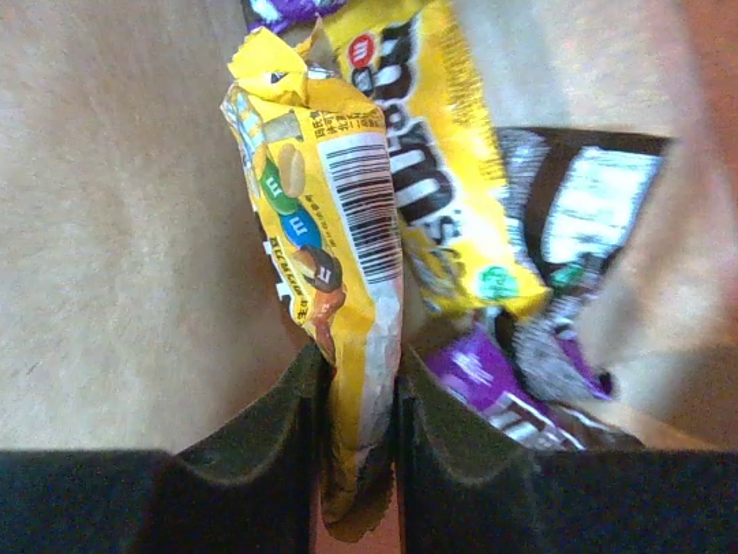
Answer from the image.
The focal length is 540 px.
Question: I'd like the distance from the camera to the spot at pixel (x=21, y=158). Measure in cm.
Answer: 15.6 cm

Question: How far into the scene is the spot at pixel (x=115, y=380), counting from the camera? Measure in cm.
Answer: 16.6 cm

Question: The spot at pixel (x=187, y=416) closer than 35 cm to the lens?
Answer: Yep

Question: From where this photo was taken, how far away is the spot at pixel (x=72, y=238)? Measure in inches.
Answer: 6.4 in

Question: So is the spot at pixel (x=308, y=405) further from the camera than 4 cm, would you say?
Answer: Yep

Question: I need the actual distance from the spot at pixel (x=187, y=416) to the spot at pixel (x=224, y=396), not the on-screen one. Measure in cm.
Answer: 1.4 cm

